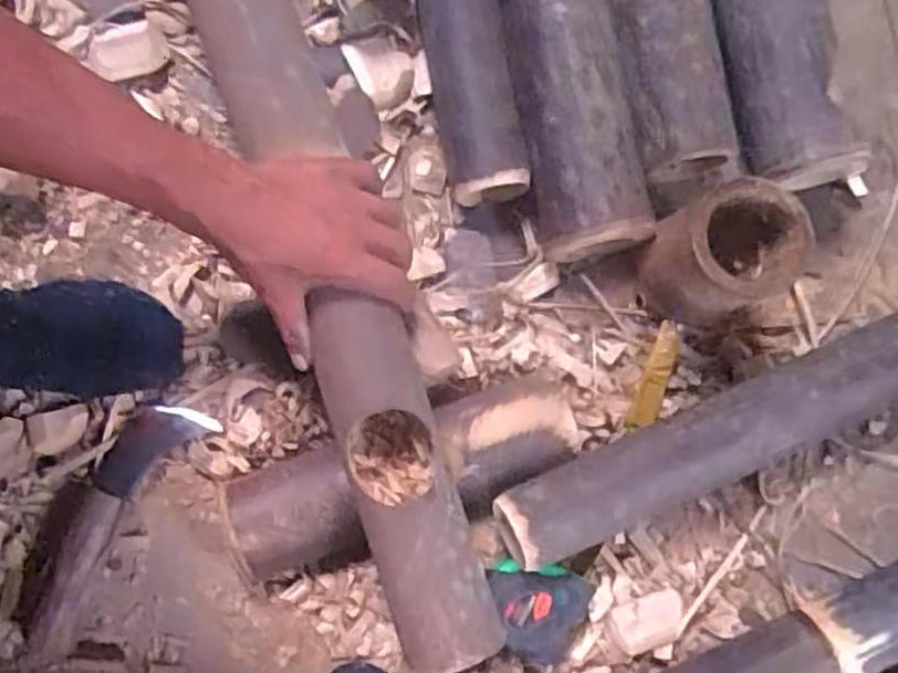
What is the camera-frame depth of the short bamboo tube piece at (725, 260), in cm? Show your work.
Edges: (639, 289), (809, 216)
True size across the view ~ 14.2 cm
Size in the image = sqrt((809 - 639)**2 + (289 - 216)**2) = 185 px
Focal length ~ 780 px
Distance = focal length * true size / size in the image = 780 * 14.2 / 185 = 59.9 cm
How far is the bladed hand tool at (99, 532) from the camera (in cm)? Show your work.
Edges: (191, 409), (27, 652)
True size across the view ~ 23.6 cm
Size in the image = sqrt((191 - 27)**2 + (652 - 409)**2) = 293 px
Distance = focal length * true size / size in the image = 780 * 23.6 / 293 = 62.8 cm
